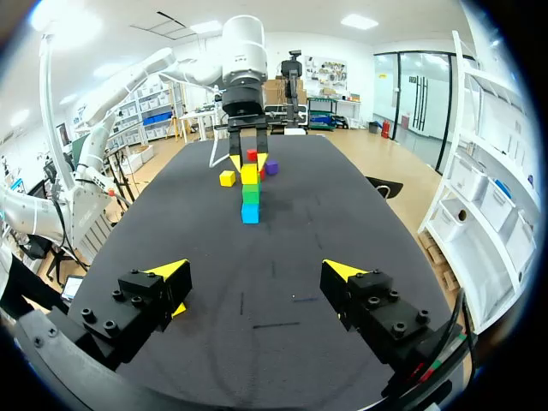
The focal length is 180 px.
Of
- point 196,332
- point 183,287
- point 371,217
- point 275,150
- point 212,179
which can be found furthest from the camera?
point 275,150

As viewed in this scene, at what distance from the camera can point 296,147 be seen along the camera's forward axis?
686 millimetres

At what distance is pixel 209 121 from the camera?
3700mm

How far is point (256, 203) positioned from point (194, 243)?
13.8 cm

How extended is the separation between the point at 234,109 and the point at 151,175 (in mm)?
2550

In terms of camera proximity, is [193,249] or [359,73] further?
[359,73]

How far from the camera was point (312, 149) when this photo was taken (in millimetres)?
665

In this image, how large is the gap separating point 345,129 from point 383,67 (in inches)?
90.09

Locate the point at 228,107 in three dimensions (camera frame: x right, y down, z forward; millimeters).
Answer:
(-59, -160, 284)

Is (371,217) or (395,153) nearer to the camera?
(371,217)

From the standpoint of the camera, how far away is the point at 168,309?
6.5 cm

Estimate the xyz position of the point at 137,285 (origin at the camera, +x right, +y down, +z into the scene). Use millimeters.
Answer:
(-52, 36, 56)

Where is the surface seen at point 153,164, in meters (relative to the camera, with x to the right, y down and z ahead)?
(-1.831, -0.580, 2.637)

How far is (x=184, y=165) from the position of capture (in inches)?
23.63

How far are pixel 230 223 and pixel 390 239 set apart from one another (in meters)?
0.321

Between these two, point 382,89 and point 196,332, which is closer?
point 196,332

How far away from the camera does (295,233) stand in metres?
0.321

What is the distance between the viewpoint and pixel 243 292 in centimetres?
23.0

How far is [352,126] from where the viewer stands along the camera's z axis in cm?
412.5

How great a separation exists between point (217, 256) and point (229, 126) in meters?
0.244

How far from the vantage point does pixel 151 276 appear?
0.066 metres

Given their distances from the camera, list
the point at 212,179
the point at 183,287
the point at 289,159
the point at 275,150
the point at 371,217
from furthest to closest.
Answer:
1. the point at 275,150
2. the point at 289,159
3. the point at 212,179
4. the point at 371,217
5. the point at 183,287

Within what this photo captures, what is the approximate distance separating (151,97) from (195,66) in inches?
183.33
